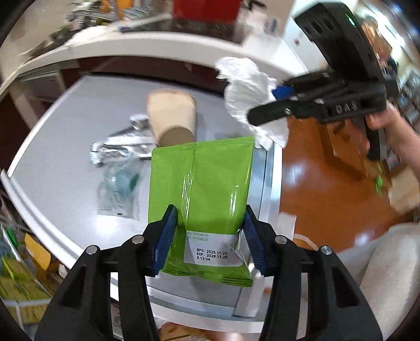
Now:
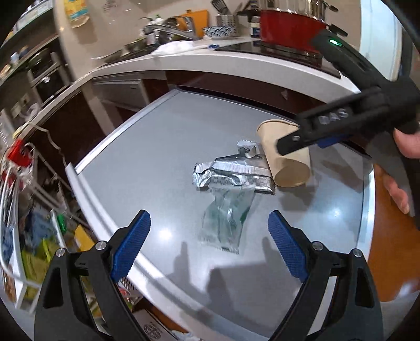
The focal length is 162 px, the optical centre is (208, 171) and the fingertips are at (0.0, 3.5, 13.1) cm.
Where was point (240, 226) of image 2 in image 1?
[129, 192]
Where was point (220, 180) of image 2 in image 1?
[113, 154]
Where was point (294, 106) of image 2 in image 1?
[202, 78]
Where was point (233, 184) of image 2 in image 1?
[123, 156]
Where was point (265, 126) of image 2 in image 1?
[151, 97]
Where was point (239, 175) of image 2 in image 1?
[128, 147]
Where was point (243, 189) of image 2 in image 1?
[128, 159]
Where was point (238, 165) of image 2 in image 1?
[127, 138]
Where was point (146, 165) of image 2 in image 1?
[57, 152]
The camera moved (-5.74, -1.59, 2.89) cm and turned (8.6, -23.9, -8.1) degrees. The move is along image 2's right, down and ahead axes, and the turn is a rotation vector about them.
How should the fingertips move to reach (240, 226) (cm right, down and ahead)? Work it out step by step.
In image 1: (129, 192)
Lens distortion: too large to triangulate
Depth ≈ 18.3 cm
Right of the camera ≈ 3.9 cm
Down from the camera ≈ 6.7 cm
From the fingertips = (right, down, depth) − fingertips = (3.9, 6.7, 18.3) − (0.0, 3.5, 13.1) = (3.9, 3.2, 5.2) cm
Between the fingers? no
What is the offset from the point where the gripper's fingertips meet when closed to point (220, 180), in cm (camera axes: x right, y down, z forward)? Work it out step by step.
In image 1: (113, 154)
Lens distortion: too large to triangulate
Depth ≈ 21.1 cm
Right of the camera = (x − centre x) × depth ÷ focal length = (220 − 208) × 21.1 ÷ 162 = 1.6 cm
Down from the camera = (y − centre y) × depth ÷ focal length = (180 − 171) × 21.1 ÷ 162 = 1.2 cm
From the fingertips = (right, down, depth) − fingertips = (1.6, 1.2, 21.1) − (0.0, 3.5, 13.1) = (1.6, -2.3, 8.0) cm
Between the fingers? no
